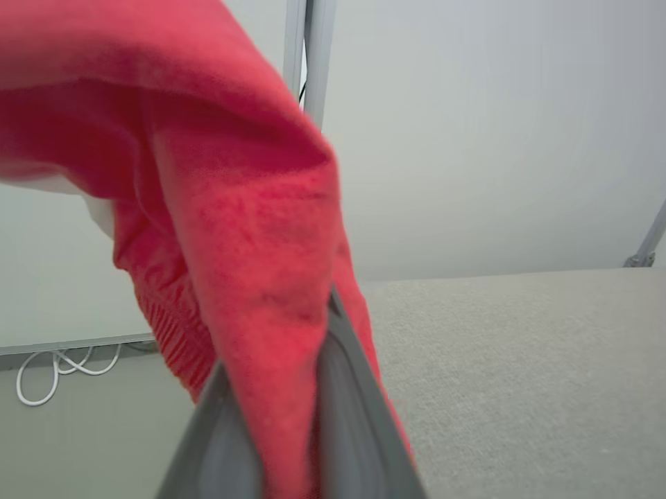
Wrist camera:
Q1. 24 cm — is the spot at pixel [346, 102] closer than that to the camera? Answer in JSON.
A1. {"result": false}

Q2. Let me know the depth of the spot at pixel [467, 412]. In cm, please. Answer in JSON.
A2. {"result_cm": 27.4}

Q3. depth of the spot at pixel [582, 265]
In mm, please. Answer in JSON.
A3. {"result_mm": 1026}

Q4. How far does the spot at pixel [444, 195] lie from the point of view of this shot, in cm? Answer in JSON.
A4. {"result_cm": 76.5}

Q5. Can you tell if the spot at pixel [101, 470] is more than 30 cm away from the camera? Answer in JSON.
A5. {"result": true}

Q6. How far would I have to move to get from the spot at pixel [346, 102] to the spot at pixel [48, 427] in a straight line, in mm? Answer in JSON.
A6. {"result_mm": 796}

